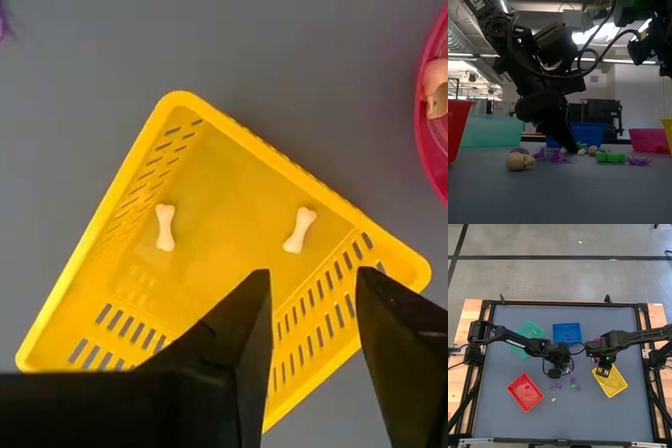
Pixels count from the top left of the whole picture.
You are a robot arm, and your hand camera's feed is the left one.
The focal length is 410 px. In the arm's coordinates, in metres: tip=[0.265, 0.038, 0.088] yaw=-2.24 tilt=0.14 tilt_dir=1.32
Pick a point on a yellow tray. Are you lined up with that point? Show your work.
Yellow tray: at (213, 198)
Where the gripper would land: (324, 183)
Offset right in the image ≈ -0.053 m
Offset up in the image ≈ -0.009 m
Image right, in the arm's axes = (cos(yaw), sin(yaw)) = (cos(-2.24), sin(-2.24)) = (-0.620, -0.784)
Image up, in the arm's axes = (-sin(yaw), cos(yaw)) = (0.784, -0.620)
Move = offset right × image right + offset up × image up = -0.053 × (-0.620, -0.784) + (-0.009) × (0.784, -0.620) = (0.026, 0.047) m
New position = tip + move = (0.265, 0.038) + (0.026, 0.047) = (0.291, 0.085) m
Distance to move = √(0.026² + 0.047²) = 0.054 m
Lined up (within 0.02 m)? 0.054 ≥ 0.02, so no
